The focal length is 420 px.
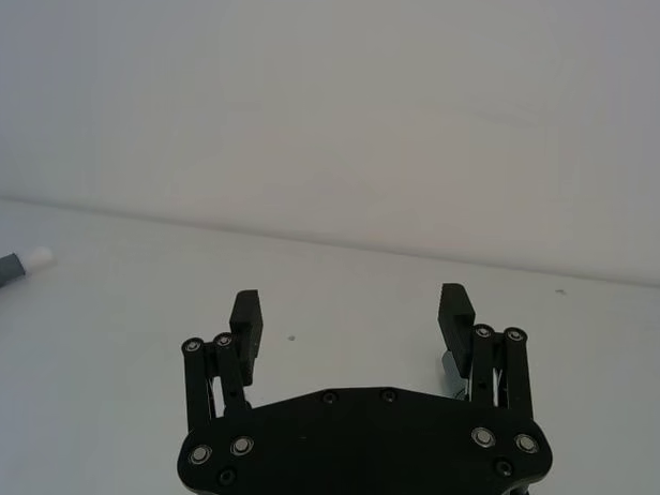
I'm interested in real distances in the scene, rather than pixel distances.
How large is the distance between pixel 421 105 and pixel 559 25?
0.401 ft

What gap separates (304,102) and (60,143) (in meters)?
0.282

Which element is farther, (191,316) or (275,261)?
(275,261)

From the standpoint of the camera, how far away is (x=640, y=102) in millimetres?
343

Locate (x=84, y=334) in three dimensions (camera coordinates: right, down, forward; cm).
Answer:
(-19.5, 6.9, 33.3)

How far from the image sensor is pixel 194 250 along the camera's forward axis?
1.430 feet

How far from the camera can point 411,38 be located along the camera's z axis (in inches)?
13.94

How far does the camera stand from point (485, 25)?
337 millimetres

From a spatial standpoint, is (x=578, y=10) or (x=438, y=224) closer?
(x=578, y=10)

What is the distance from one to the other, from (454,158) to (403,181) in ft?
0.184

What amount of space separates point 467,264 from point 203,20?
0.345 meters

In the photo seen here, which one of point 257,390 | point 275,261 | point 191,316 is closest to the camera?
point 257,390

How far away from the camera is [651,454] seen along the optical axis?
0.857 ft

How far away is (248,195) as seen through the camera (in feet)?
1.528

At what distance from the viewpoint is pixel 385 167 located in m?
0.431

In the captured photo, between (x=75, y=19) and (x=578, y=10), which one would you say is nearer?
(x=578, y=10)

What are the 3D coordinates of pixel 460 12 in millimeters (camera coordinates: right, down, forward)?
(105, -190, 335)

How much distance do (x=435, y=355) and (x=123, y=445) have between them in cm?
22.5

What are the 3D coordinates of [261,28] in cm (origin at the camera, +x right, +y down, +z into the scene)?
(-6.0, -19.5, 37.2)

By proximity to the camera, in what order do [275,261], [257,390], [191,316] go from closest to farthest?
[257,390] → [191,316] → [275,261]

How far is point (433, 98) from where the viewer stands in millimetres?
380

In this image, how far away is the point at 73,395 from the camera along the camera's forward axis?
11.30 inches

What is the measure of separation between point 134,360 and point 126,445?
7.0cm
